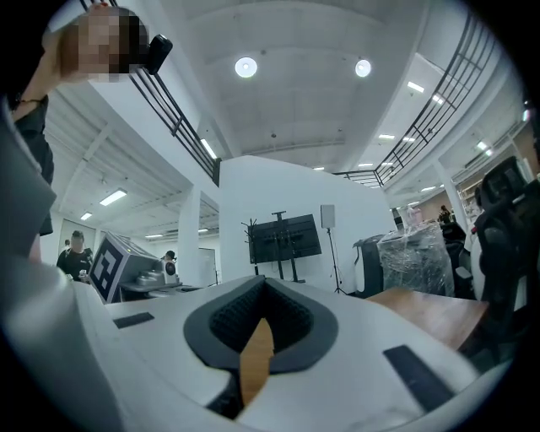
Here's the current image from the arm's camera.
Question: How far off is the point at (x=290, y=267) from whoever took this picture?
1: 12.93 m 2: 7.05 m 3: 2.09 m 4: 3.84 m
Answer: 3: 2.09 m

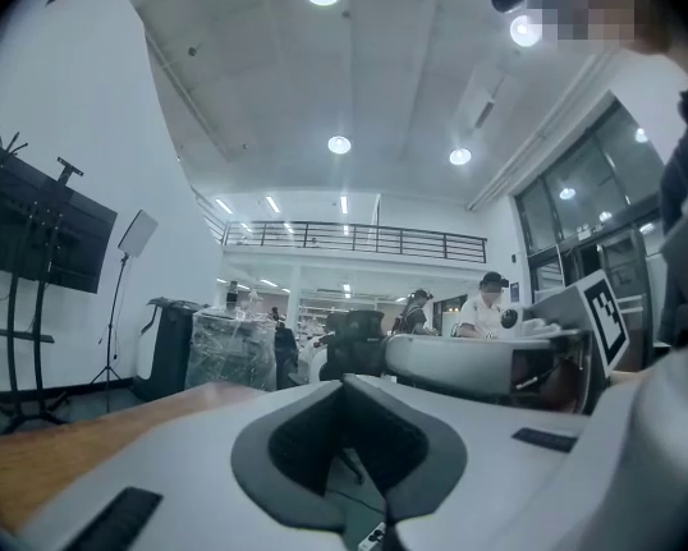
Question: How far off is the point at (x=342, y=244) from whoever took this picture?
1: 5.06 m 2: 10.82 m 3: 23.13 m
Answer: 1: 5.06 m

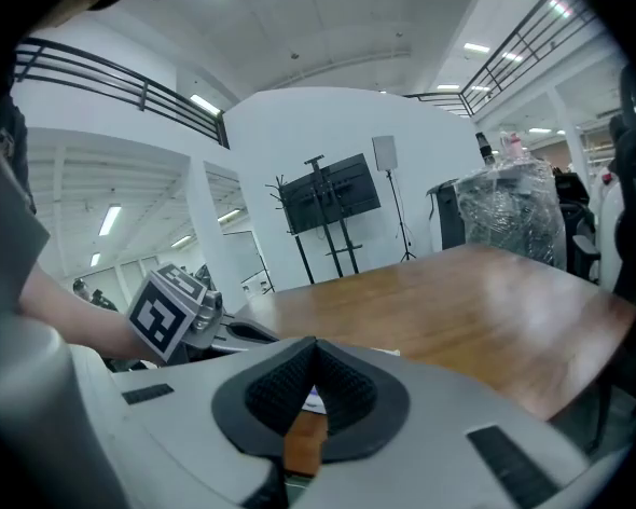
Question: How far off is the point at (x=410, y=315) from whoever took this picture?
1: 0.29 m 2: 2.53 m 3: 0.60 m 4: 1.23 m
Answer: 1: 0.29 m

